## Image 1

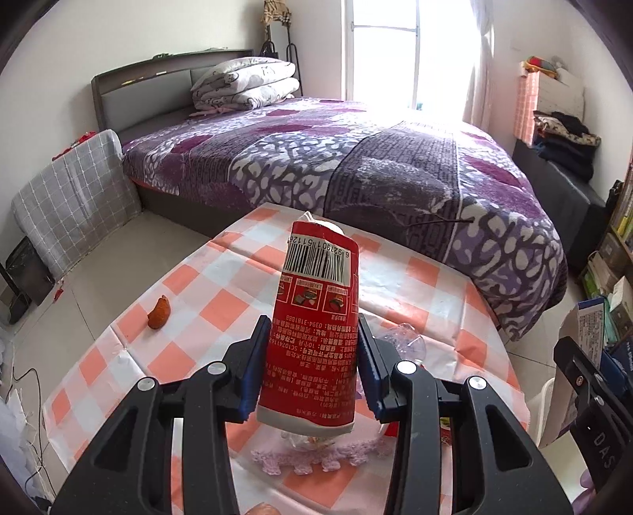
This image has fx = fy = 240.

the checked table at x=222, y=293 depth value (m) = 0.35
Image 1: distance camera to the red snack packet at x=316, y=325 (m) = 0.09
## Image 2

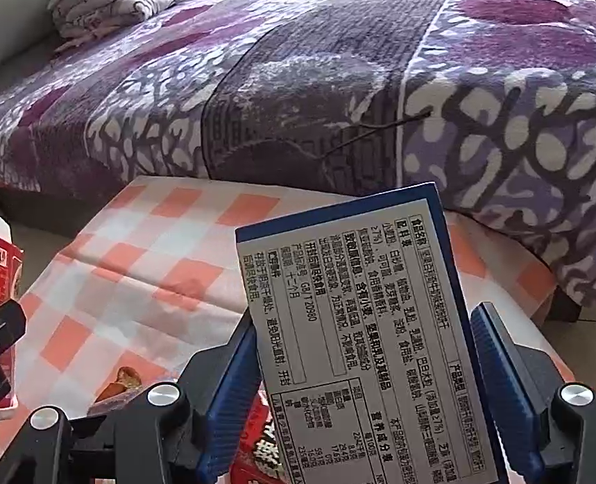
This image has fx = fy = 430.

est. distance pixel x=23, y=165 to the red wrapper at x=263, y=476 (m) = 0.94
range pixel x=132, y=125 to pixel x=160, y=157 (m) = 0.08
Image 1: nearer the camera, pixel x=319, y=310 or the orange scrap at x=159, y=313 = pixel x=319, y=310
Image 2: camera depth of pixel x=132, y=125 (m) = 0.61
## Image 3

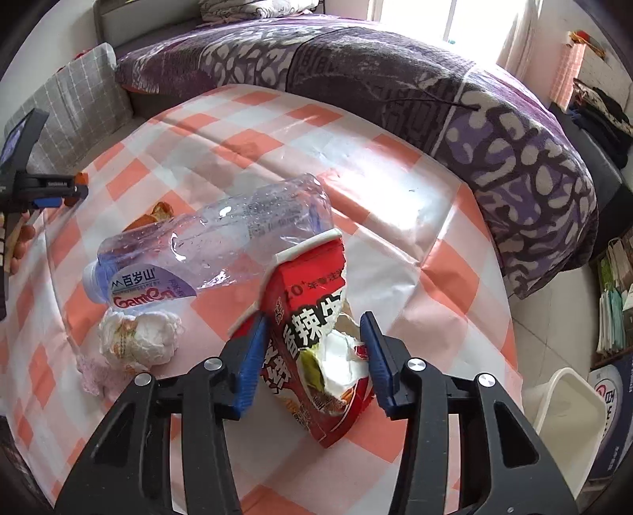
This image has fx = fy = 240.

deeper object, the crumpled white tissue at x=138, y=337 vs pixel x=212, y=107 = pixel x=212, y=107
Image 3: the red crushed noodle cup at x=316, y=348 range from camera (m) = 0.09
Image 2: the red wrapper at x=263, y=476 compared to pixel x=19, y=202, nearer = red wrapper at x=263, y=476
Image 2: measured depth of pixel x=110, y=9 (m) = 1.40
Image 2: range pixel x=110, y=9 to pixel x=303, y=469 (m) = 1.79
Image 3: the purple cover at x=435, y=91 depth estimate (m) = 0.24
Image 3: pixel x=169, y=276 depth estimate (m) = 0.11
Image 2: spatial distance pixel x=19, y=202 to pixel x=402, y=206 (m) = 1.34
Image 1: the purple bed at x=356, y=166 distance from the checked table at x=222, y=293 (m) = 0.36
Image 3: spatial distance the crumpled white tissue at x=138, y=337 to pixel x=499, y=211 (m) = 0.39
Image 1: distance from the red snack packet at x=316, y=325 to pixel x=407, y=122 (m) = 1.17
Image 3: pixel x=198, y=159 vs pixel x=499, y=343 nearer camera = pixel x=499, y=343
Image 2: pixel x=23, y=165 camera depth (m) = 0.85
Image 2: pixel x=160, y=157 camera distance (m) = 0.59
